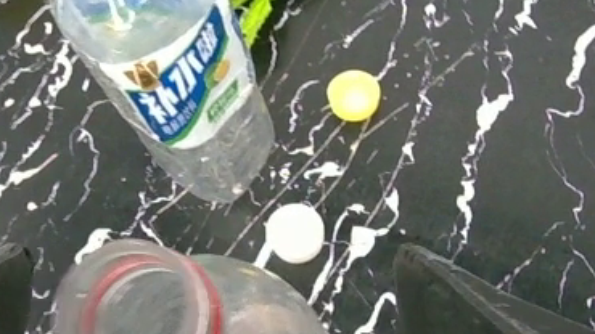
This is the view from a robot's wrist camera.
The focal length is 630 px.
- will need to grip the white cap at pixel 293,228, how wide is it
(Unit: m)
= 0.032
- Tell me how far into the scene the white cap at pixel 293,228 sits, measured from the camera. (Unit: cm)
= 35.0
